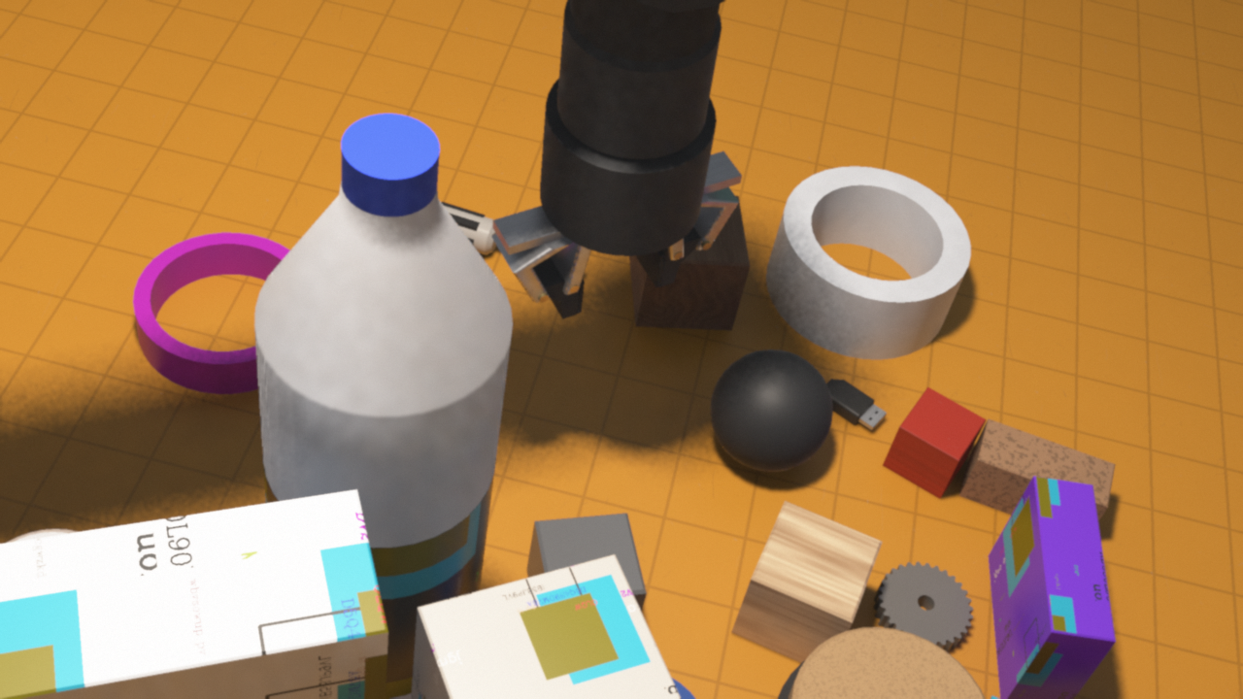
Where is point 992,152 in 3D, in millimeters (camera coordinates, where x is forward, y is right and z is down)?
(1004, 241, -128)

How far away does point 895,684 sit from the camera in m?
0.615

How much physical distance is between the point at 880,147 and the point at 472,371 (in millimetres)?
541

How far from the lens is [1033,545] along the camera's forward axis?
723mm

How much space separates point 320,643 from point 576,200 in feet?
0.780

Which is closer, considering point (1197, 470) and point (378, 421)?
point (378, 421)

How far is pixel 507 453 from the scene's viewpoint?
79.2cm

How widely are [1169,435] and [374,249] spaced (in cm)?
54.5

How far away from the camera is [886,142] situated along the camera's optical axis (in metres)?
0.996

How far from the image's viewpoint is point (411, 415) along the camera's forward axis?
0.508 metres

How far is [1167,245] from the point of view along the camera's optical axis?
0.968m

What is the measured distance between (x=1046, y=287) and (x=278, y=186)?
1.504ft

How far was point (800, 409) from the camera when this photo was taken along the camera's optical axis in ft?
2.510

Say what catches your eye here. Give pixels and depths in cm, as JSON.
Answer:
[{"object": "bottle", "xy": [388, 374], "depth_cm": 50.0}, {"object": "box", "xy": [1022, 458], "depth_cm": 79.3}]

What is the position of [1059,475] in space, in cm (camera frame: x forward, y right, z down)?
(79.0, 22.4, 6.4)

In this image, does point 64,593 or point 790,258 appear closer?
point 64,593

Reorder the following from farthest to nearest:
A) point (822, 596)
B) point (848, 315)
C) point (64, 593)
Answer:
point (848, 315) > point (822, 596) > point (64, 593)

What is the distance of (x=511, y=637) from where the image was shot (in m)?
0.506
